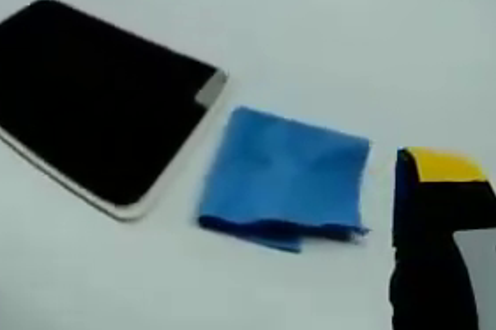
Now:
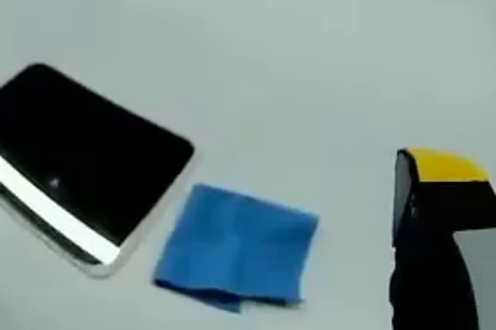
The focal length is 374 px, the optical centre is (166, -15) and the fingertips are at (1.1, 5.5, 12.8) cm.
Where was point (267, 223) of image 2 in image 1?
[314, 148]
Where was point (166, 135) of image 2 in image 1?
[193, 63]
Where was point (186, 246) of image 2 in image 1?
[231, 175]
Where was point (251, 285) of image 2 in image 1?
[312, 212]
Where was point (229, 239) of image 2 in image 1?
[279, 165]
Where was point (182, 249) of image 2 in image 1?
[228, 179]
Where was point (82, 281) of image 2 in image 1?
[108, 226]
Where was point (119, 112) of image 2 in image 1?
[139, 42]
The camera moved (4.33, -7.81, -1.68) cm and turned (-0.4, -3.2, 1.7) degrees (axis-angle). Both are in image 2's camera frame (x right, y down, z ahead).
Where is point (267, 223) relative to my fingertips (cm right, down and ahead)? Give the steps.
Same point in image 1: (314, 148)
Lens distortion: too large to triangulate
Depth ≈ 24.4 cm
Right of the camera ≈ 7.9 cm
Down from the camera ≈ 18.7 cm
Offset = (right, down, depth) − fingertips = (7.9, 18.7, 24.4) − (1.1, 5.5, 12.8) = (6.8, 13.2, 11.6) cm
If I closed now, would that point be between the fingertips? no
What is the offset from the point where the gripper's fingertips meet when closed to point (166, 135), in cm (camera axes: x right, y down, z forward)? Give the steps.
Same point in image 1: (193, 63)
Lens distortion: too large to triangulate
Depth ≈ 34.3 cm
Right of the camera ≈ 0.0 cm
Down from the camera ≈ 14.5 cm
Offset = (right, down, depth) − fingertips = (0.0, 14.5, 34.3) − (1.1, 5.5, 12.8) = (-1.1, 9.0, 21.5) cm
If I closed now, would that point be between the fingertips? no
